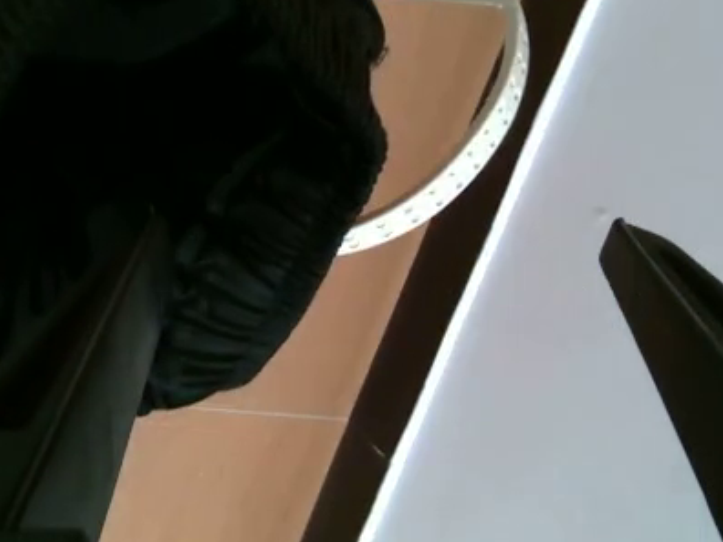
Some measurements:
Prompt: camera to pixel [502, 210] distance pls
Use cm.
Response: 69.5 cm.

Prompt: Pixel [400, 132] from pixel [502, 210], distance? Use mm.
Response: Best guess: 150 mm.

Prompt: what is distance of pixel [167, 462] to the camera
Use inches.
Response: 26.0 in from the camera.

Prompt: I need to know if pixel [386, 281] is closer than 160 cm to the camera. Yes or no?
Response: Yes

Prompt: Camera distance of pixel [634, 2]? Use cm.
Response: 62.4 cm or so.

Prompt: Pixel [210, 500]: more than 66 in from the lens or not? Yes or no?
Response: No

